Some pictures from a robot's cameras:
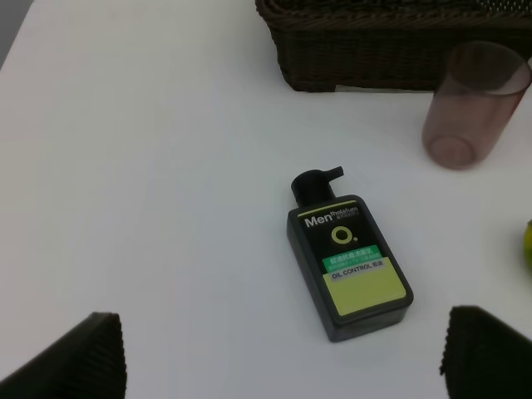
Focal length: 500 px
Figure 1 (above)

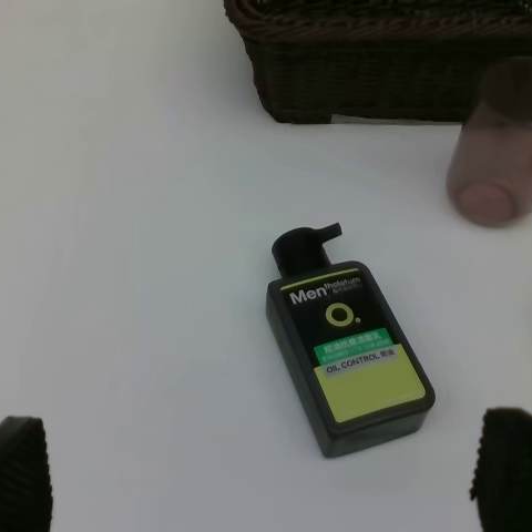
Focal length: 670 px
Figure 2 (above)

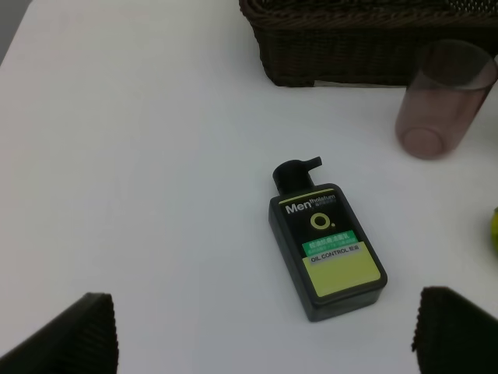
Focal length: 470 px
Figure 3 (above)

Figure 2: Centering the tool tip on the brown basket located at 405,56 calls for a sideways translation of 112 millimeters right.
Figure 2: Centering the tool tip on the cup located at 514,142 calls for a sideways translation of 161 millimeters right.
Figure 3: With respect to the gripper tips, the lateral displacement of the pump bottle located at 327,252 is 57 millimeters right.
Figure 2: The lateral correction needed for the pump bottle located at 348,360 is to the right.
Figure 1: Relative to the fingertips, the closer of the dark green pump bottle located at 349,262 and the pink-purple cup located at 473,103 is the dark green pump bottle.
